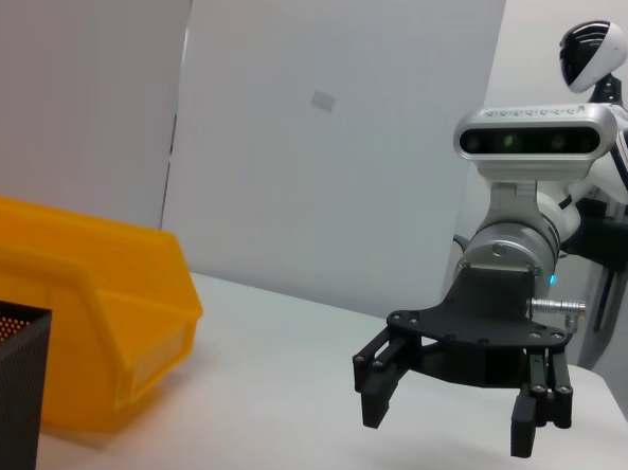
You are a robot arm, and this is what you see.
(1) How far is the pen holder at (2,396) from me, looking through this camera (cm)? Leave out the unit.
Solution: 30.0
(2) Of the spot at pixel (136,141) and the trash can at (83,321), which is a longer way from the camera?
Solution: spot at pixel (136,141)
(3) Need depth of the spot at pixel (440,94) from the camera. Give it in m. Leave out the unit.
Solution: 0.829
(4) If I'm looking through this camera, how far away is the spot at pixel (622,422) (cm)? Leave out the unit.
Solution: 63.4
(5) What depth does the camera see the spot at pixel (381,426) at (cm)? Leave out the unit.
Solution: 53.1
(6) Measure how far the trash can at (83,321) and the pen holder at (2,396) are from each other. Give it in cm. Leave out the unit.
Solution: 11.4
